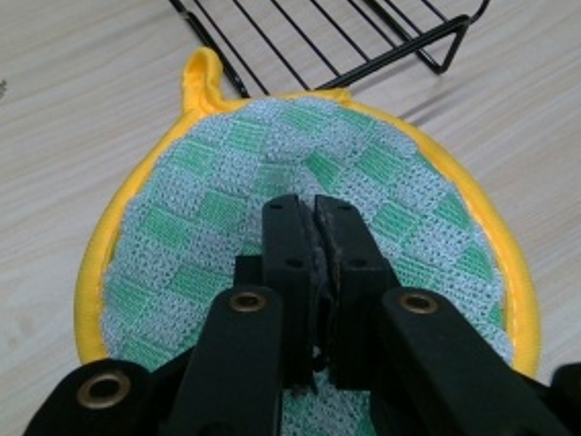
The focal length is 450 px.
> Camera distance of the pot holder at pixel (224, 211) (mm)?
130 mm
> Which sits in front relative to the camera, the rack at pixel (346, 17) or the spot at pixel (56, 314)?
the spot at pixel (56, 314)
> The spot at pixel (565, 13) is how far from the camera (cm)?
28.4 cm
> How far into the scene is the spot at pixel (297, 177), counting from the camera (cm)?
13.5 cm
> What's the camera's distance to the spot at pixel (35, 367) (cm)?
19.7 cm
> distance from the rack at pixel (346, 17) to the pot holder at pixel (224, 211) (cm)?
20.4 cm
